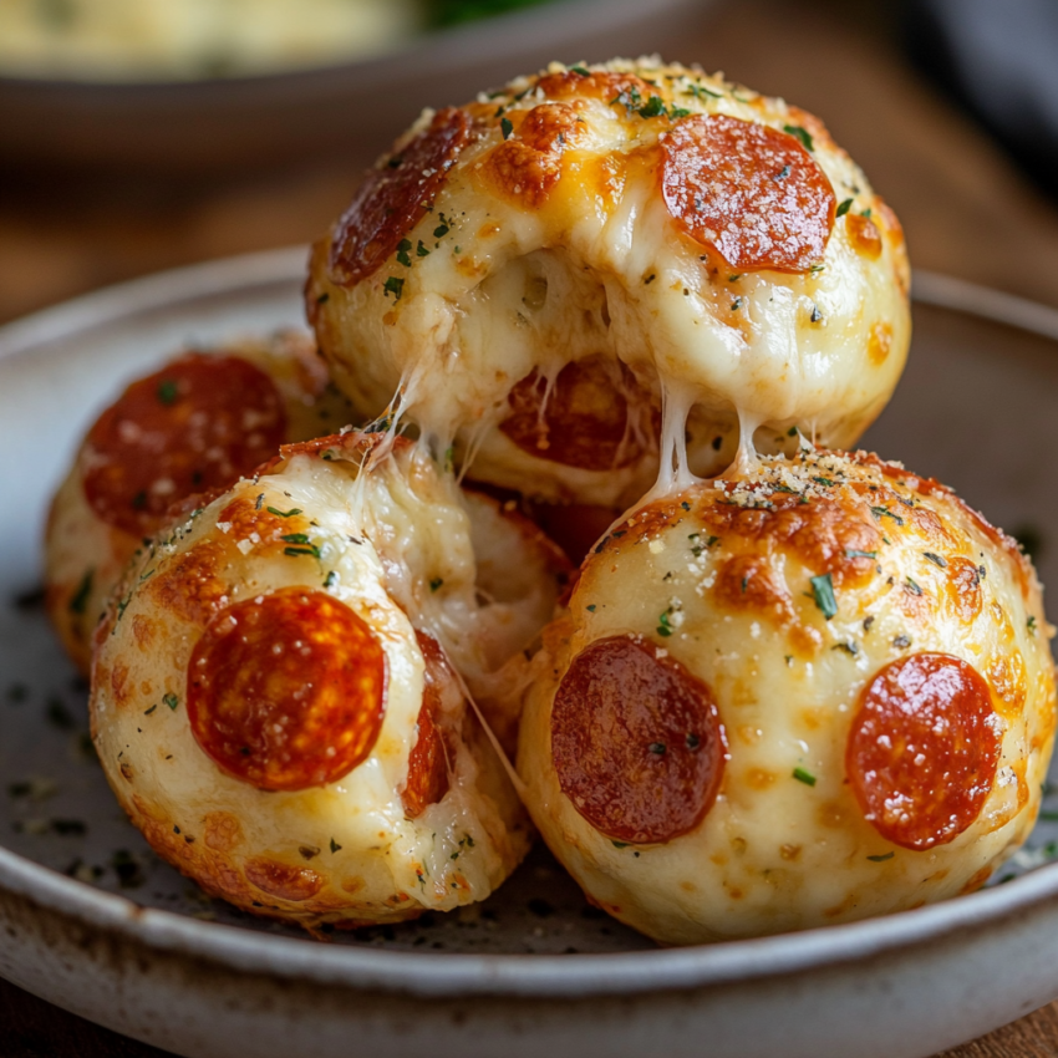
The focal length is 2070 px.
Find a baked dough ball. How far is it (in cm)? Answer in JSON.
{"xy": [615, 279], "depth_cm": 22.3}
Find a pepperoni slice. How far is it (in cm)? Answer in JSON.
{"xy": [636, 741], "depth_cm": 21.2}
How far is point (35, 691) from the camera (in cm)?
27.6
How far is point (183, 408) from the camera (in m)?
0.267
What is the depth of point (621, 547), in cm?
22.3
